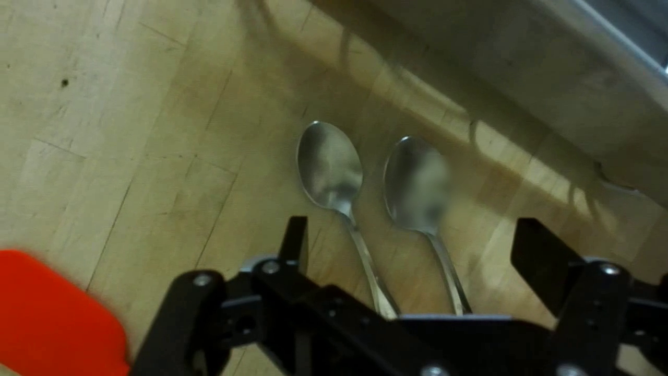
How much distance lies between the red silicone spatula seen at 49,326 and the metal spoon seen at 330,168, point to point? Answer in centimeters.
16.7 centimeters
